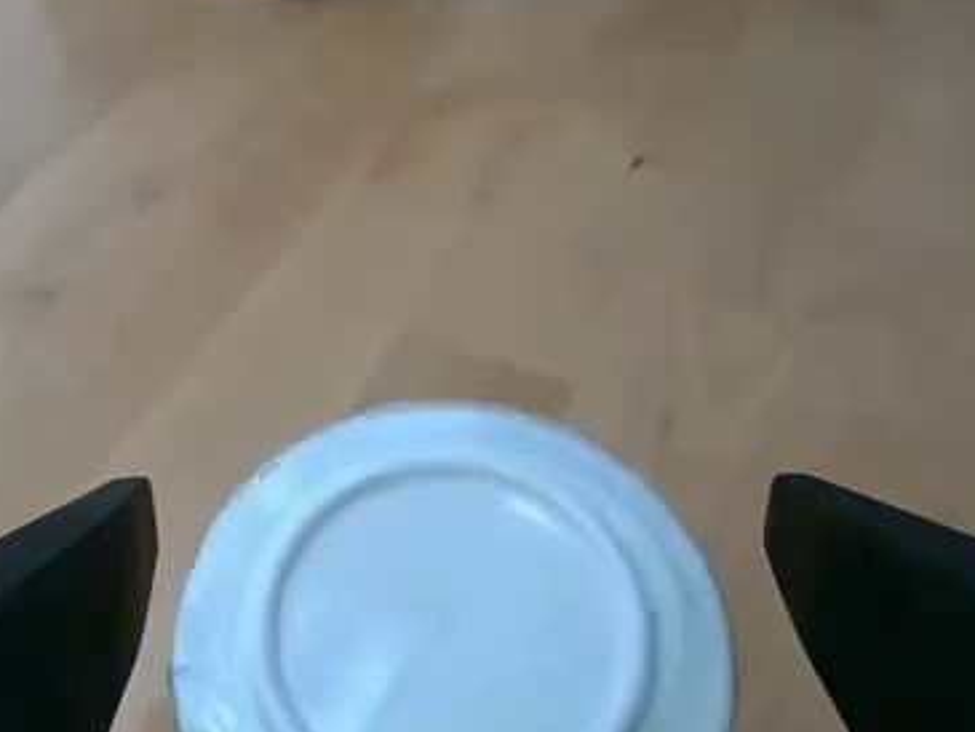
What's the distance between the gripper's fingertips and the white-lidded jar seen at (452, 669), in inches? 1.8 inches.
